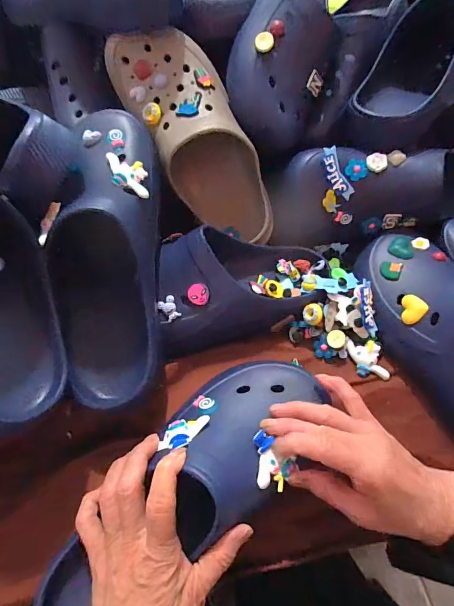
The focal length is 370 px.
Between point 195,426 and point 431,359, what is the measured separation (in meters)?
0.26

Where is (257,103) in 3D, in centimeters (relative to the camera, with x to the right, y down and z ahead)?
(3.5, -22.9, 42.1)

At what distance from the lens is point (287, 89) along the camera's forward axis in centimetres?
42.1

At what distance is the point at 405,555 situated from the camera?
0.32 m

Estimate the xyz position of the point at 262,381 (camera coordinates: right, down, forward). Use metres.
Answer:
(0.034, 0.076, 0.356)

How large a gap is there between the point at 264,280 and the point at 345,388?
0.552 feet

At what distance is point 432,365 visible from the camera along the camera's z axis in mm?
384

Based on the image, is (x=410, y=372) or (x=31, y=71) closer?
(x=410, y=372)

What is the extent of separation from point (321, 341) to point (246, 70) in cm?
32.0

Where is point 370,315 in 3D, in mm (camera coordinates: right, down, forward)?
(164, 14, 418)

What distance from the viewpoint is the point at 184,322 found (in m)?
0.40

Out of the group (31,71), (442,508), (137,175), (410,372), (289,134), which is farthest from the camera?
(31,71)

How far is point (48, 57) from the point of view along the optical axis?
0.43 m

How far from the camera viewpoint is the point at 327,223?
0.47 meters

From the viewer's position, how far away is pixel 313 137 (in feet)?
1.54

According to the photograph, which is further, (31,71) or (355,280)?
(31,71)

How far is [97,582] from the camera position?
263mm

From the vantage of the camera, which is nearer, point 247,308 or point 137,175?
point 137,175

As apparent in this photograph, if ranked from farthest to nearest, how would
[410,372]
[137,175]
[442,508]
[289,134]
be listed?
[289,134]
[410,372]
[137,175]
[442,508]

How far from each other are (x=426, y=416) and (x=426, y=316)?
0.11 meters

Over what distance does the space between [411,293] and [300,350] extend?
13.7cm

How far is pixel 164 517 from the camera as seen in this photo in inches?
10.44

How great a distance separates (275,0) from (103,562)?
54.9 centimetres
